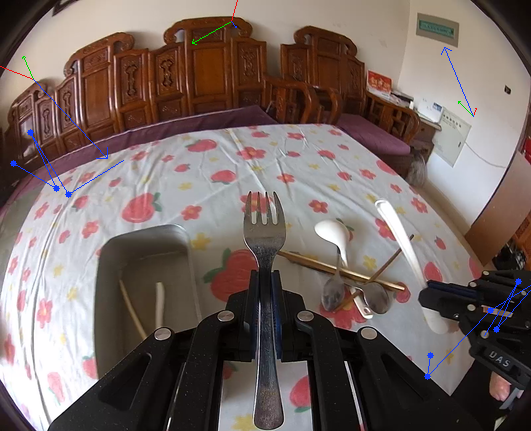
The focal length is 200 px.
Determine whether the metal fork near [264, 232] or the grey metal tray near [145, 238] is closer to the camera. The metal fork
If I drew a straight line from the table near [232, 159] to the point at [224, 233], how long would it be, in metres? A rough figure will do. Roughly 0.22 metres
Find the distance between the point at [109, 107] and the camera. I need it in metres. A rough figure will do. Roughly 0.77 metres
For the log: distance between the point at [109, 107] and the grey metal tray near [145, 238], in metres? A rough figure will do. Roughly 1.17 metres
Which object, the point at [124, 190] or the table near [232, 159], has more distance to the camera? The table near [232, 159]
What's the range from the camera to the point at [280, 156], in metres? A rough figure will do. Roughly 0.46 metres
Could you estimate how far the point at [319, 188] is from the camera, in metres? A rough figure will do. Roughly 0.39 metres
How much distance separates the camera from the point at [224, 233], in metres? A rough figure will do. Roughly 0.30 metres
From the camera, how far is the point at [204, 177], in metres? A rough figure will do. Roughly 0.39 metres
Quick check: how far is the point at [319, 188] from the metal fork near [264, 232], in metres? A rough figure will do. Roughly 0.29 metres
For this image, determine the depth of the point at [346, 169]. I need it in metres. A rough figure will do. Roughly 0.45 metres
